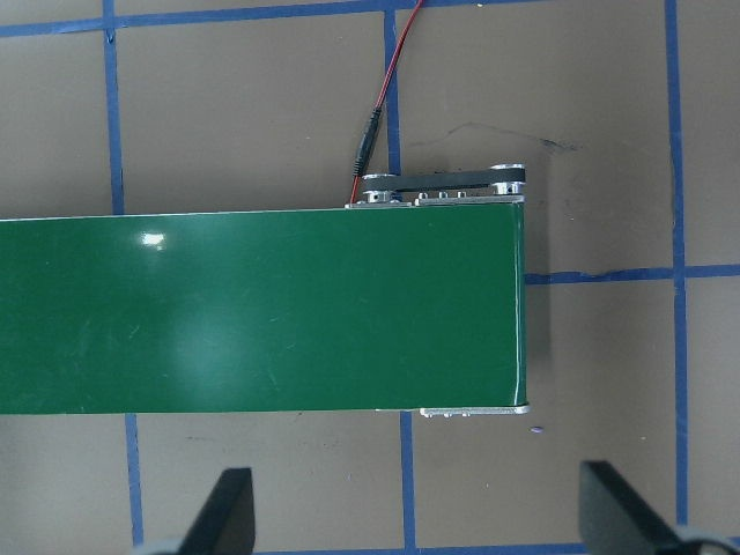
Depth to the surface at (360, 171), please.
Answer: 17.9 in
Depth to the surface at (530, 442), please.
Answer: 18.5 in
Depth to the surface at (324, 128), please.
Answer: 18.0 in
